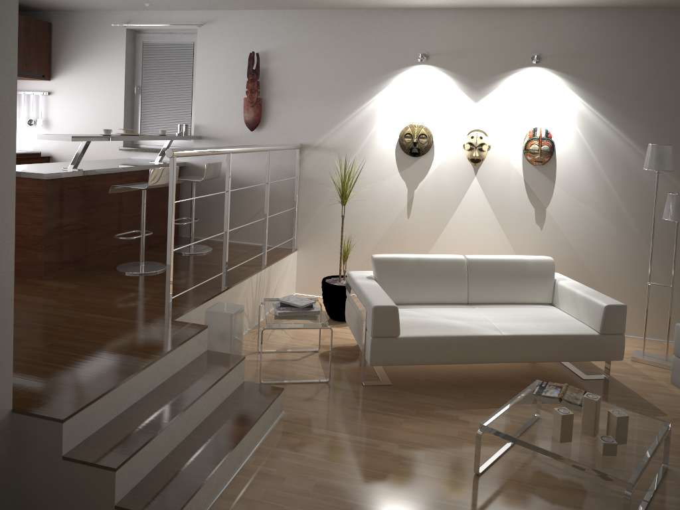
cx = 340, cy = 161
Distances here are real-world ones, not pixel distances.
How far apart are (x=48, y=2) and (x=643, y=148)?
5.82 metres

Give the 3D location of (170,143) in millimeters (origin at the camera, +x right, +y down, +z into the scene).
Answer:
(-1662, -178, 5698)

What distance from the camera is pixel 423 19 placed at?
210 inches

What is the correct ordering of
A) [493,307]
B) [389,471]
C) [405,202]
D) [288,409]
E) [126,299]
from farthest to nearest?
[405,202] > [493,307] > [126,299] > [288,409] > [389,471]

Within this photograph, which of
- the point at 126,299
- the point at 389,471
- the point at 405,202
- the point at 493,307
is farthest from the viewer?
the point at 405,202

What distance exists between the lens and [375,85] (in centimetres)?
549

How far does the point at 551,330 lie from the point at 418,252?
1.72 metres

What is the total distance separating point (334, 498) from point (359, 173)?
281 cm

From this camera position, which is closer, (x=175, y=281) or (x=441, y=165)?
(x=175, y=281)

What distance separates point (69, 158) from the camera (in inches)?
253

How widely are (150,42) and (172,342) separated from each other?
13.1ft

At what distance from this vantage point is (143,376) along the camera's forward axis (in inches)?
113

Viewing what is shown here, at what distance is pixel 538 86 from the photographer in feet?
16.7

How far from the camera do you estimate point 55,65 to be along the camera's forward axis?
21.1 feet

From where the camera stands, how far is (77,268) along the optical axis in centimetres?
459

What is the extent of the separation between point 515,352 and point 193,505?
88.8 inches

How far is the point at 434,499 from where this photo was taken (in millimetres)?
2656

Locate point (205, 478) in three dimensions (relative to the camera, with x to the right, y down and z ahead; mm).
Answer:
(-575, 1353, 2487)

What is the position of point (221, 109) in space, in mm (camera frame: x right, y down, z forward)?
(-1207, -530, 5921)

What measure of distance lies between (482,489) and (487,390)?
1.10 metres

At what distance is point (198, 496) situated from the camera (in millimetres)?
2421

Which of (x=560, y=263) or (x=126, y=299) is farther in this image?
(x=560, y=263)

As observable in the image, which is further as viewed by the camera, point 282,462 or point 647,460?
point 282,462
